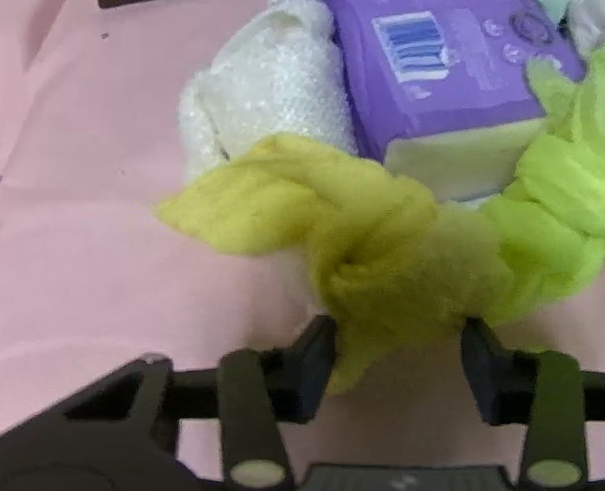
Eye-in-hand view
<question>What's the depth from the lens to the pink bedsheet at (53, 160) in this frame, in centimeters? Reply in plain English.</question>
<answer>That's 22.1 centimetres.</answer>
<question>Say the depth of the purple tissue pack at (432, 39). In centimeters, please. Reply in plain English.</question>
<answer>Close to 17.8 centimetres.</answer>
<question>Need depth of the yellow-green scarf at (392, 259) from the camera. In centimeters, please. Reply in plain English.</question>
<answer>12.7 centimetres.</answer>
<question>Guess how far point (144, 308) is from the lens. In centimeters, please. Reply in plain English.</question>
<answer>Close to 19.1 centimetres.</answer>
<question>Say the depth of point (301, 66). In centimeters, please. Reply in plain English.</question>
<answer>Close to 17.4 centimetres.</answer>
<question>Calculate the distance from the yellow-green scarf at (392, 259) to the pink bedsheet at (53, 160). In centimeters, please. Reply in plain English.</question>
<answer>roughly 17.8 centimetres</answer>
